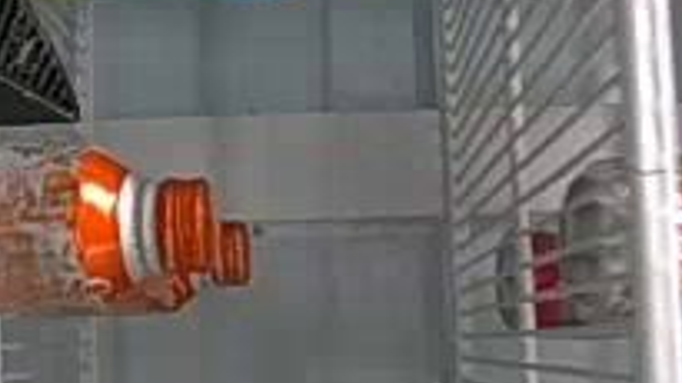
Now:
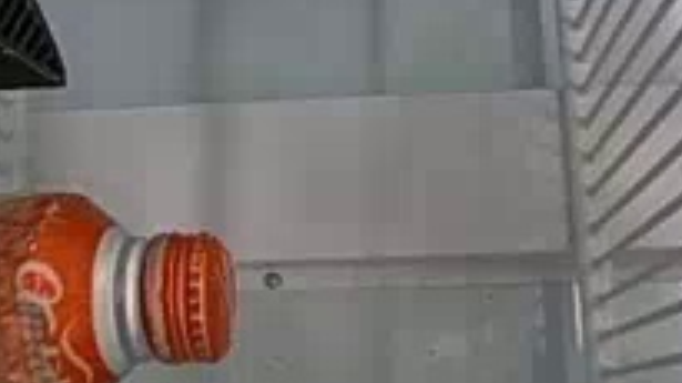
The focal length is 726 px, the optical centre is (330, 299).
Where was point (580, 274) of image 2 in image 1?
[450, 230]
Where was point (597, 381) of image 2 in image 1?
[458, 295]
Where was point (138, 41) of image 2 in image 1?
[160, 68]
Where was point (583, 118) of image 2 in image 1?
[454, 131]
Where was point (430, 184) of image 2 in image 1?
[358, 172]
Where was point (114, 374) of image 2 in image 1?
[195, 292]
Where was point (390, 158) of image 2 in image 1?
[332, 154]
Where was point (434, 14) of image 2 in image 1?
[361, 53]
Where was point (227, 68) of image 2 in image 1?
[223, 88]
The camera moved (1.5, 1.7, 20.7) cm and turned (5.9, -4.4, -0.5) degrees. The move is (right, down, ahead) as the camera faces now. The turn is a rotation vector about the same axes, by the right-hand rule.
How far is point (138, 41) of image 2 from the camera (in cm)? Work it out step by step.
Match in image 1: (160, 68)
Lens distortion: small
Corrected for the turn = (160, 68) rotated by (-5.9, 4.4, 0.5) degrees = (223, 150)
Disparity in y = 150 − 41 = 109 px
Pixels from centre = 150 − 299 = -149 px
Depth = (focal length × move down − pixels from centre × move ahead) ÷ disparity = (726 × 1.7 − (-149) × 20.7) ÷ 109 = (1234.2 − (-3084.3)) ÷ 109 = 4318.5 ÷ 109 = 39.6 cm
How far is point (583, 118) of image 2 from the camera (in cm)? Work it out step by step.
Match in image 1: (454, 131)
Lens distortion: small
Corrected for the turn = (454, 131) rotated by (-5.9, 4.4, 0.5) degrees = (511, 207)
Disparity in y = 207 − 118 = 89 px
Pixels from centre = 207 − 299 = -92 px
Depth = (focal length × move down − pixels from centre × move ahead) ÷ disparity = (726 × 1.7 − (-92) × 20.7) ÷ 89 = (1234.2 − (-1904.4)) ÷ 89 = 3138.6 ÷ 89 = 35.3 cm
